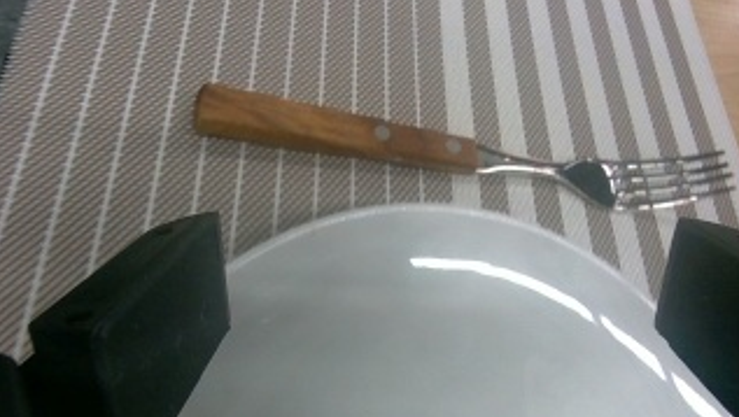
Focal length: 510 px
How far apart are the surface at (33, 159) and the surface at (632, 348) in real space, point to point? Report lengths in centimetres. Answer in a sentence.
In the real scene, the surface at (33, 159) and the surface at (632, 348) are separated by 20.0 centimetres, point to point.
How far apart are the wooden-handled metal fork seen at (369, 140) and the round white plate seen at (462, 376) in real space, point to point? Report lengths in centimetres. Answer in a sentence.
In the real scene, the wooden-handled metal fork seen at (369, 140) and the round white plate seen at (462, 376) are separated by 8.4 centimetres, point to point.
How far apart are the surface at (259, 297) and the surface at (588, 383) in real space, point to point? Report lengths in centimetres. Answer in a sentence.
In the real scene, the surface at (259, 297) and the surface at (588, 383) are separated by 10.9 centimetres, point to point.
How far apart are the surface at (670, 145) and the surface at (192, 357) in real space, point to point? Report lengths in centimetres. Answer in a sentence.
In the real scene, the surface at (670, 145) and the surface at (192, 357) are separated by 22.4 centimetres, point to point.
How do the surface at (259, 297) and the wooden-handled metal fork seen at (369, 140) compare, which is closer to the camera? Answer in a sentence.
Weighing the surface at (259, 297) against the wooden-handled metal fork seen at (369, 140) for camera distance, the nearer is the surface at (259, 297).
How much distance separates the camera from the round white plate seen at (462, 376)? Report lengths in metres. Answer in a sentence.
The camera sees the round white plate seen at (462, 376) at a depth of 0.155 metres.
